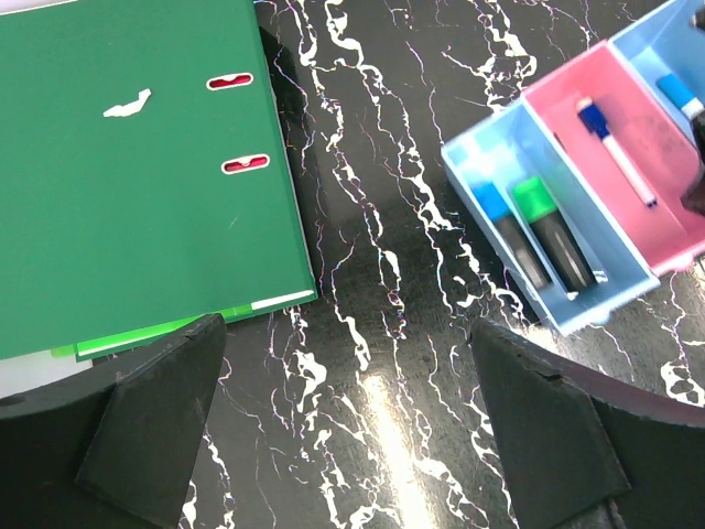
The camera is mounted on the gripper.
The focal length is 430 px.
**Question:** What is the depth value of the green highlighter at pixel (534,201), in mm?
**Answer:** Roughly 360 mm.

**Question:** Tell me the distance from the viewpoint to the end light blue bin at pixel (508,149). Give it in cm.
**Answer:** Roughly 39 cm.

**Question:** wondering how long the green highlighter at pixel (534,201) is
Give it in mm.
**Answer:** Roughly 103 mm.

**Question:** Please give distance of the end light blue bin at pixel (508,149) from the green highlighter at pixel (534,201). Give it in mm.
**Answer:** Roughly 60 mm.

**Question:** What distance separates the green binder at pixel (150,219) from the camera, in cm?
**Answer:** Roughly 35 cm.

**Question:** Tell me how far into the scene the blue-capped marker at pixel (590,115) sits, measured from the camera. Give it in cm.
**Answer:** Roughly 37 cm.

